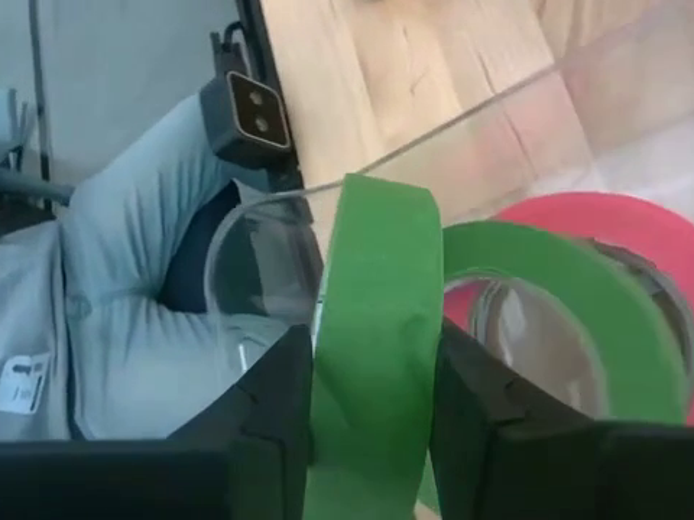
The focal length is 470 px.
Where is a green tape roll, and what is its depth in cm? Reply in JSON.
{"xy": [379, 315], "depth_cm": 9.3}
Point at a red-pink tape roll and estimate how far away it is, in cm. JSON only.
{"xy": [616, 218], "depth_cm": 17.6}
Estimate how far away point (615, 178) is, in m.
0.20
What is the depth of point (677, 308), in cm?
16.0
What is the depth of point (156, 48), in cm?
174.7
